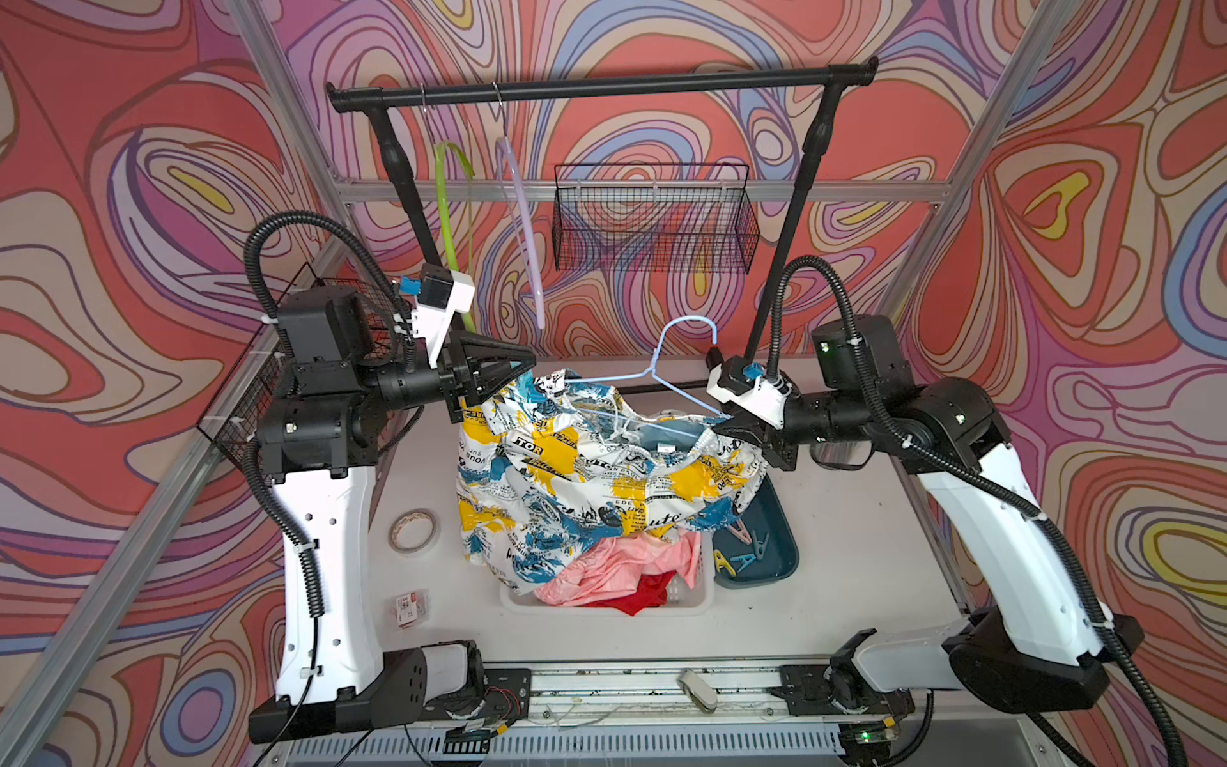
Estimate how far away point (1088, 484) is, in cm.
65.9
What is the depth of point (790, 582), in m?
0.84
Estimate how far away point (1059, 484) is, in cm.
70.3
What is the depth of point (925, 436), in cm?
38.7
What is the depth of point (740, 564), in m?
0.87
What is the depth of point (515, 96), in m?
0.55
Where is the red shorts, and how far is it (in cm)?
(652, 590), 77.4 cm
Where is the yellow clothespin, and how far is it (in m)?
(720, 562), 0.871 m
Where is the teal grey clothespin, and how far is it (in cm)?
(759, 546), 89.0 cm
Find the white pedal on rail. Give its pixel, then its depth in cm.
(703, 695), 71.8 cm
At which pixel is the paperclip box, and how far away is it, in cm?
(411, 606), 81.4 cm
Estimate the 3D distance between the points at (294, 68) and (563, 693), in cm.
110.6
